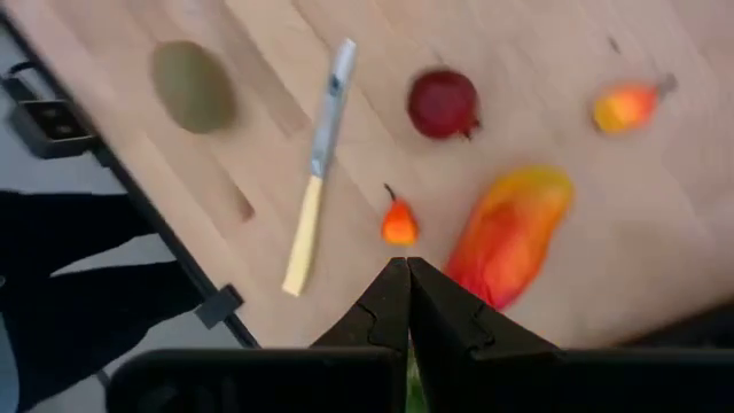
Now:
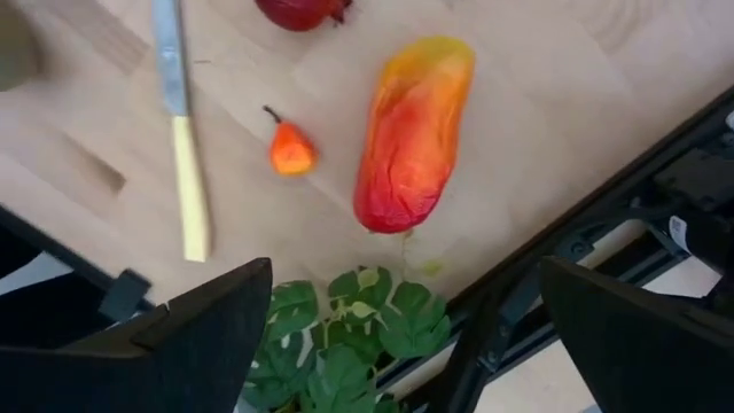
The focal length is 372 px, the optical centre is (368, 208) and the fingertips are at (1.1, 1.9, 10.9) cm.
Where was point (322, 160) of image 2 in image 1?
[422, 236]
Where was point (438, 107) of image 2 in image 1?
[536, 225]
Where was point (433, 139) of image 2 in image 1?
[526, 250]
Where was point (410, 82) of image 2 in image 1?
[516, 200]
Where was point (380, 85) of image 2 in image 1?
[488, 194]
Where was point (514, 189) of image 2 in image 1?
[585, 302]
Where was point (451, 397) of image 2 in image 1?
out of view
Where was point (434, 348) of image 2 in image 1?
out of view
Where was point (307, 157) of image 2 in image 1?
[411, 233]
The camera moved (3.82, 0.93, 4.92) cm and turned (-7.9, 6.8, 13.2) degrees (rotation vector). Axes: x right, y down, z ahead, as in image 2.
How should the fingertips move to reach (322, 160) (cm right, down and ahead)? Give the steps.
In image 1: (422, 236)
Lens distortion: small
Without the rotation = (422, 236) rotated by (7.9, -6.8, -13.2) degrees = (377, 177)
Parallax in x = 377 - 322 = 55 px
Pixels from centre = 377 - 368 = 9 px
Depth = (focal length · move right - pixels from centre · move ahead) / parallax = (372 · 3.82 - 9 · 4.92) / 55 = (1421.04 - 44.28) / 55 = 1376.76 / 55 = 25.0 cm
Right of the camera = (x - centre x) · depth / focal length = (322 - 368) · 25.0 / 372 = -3.1 cm
Down from the camera = (y - centre y) · depth / focal length = (160 - 208) · 25.0 / 372 = -3.2 cm
From the fingertips = (right, down, depth) - fingertips = (-3.1, -3.2, 25.0) - (1.1, 1.9, 10.9) = (-4.2, -5.1, 14.1) cm
Would closing now pinch that exact spot? no
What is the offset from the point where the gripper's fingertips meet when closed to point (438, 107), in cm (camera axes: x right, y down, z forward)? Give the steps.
In image 1: (536, 225)
Lens distortion: small
Without the rotation = (536, 225) rotated by (7.9, -6.8, -13.2) degrees = (481, 142)
Parallax in x = 481 - 438 = 43 px
Pixels from centre = 481 - 368 = 113 px
Depth = (focal length · move right - pixels from centre · move ahead) / parallax = (372 · 3.82 - 113 · 4.92) / 43 = (1421.04 - 555.96) / 43 = 865.08 / 43 = 20.1 cm
Right of the camera = (x - centre x) · depth / focal length = (438 - 368) · 20.1 / 372 = 3.8 cm
Down from the camera = (y - centre y) · depth / focal length = (107 - 208) · 20.1 / 372 = -5.5 cm
From the fingertips = (right, down, depth) - fingertips = (3.8, -5.5, 20.1) - (1.1, 1.9, 10.9) = (2.7, -7.4, 9.2) cm
Would closing now pinch that exact spot? no
